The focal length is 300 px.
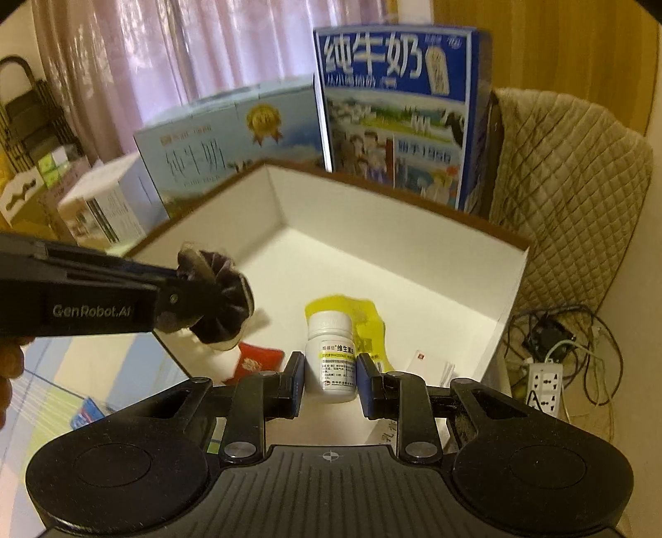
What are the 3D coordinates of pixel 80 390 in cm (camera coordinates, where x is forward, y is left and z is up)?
(30.1, 34.3, -14.2)

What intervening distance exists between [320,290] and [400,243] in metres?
0.110

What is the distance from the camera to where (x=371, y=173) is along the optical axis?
44.3cm

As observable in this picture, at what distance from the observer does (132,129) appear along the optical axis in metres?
1.226

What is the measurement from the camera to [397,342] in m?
0.311

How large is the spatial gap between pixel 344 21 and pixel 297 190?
101.2 centimetres

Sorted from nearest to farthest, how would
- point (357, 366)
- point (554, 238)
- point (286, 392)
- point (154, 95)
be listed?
point (286, 392)
point (357, 366)
point (554, 238)
point (154, 95)

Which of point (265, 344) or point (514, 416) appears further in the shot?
point (265, 344)

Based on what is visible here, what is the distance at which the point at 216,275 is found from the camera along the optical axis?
17.7cm

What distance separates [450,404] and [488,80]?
0.392 meters

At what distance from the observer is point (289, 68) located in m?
1.078

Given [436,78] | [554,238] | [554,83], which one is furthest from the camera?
[554,238]

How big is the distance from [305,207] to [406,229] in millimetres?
149

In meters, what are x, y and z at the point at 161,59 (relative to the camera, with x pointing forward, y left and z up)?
(0.970, 0.778, 1.036)

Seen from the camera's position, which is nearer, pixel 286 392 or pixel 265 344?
pixel 286 392

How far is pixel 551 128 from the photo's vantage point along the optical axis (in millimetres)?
359

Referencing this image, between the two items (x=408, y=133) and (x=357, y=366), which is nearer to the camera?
(x=357, y=366)

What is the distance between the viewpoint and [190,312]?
0.152 metres

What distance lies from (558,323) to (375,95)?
65.8cm

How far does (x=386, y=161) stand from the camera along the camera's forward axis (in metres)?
0.411

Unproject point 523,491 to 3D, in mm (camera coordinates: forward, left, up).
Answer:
(39, -35, -38)

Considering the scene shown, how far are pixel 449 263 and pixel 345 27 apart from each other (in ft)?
1.063

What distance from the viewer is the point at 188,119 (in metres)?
0.346
